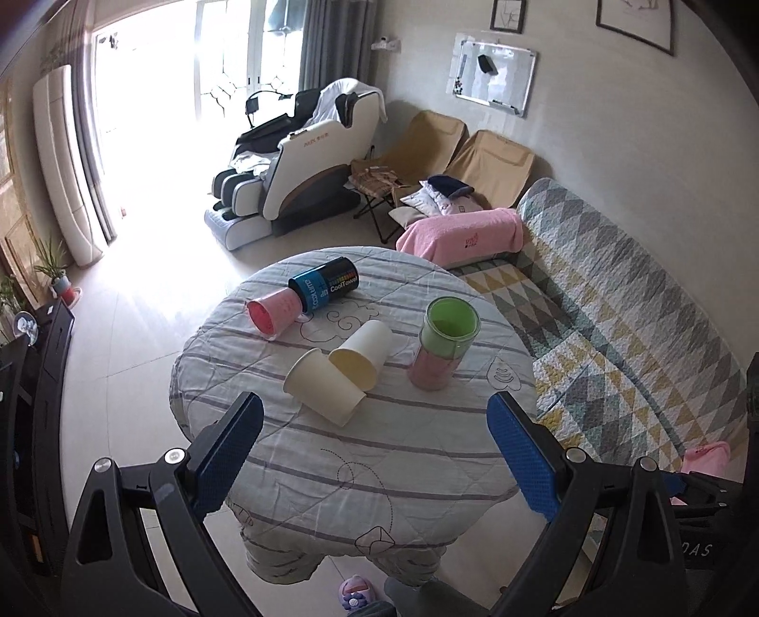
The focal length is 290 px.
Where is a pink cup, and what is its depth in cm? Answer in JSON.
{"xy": [275, 311], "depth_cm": 41.1}
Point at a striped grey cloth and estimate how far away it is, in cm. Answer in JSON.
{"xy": [388, 487], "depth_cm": 30.3}
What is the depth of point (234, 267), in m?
1.643
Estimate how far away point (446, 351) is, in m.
0.331
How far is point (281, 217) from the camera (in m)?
1.789
